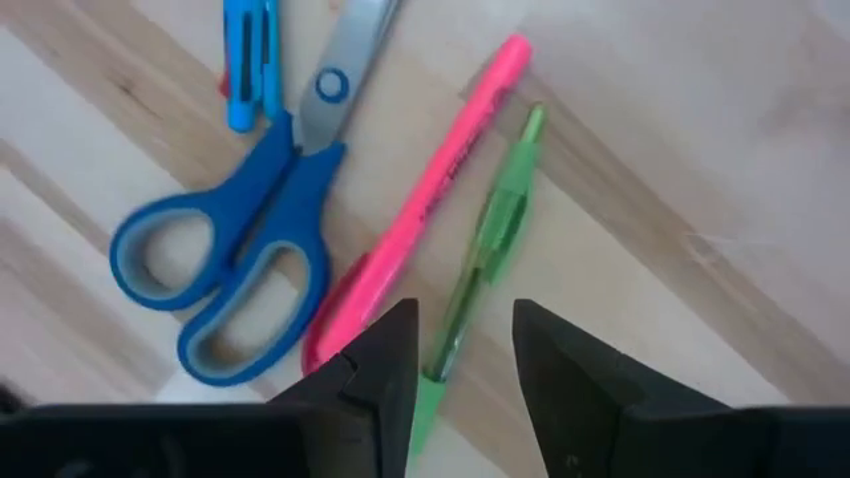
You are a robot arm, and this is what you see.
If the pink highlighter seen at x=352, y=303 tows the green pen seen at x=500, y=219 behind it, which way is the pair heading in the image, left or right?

left

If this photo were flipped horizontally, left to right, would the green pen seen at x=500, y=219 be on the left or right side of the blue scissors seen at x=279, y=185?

left

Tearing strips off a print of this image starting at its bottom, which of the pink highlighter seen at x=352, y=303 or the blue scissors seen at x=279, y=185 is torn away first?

the pink highlighter

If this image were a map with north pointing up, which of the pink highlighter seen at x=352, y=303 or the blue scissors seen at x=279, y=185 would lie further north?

the blue scissors

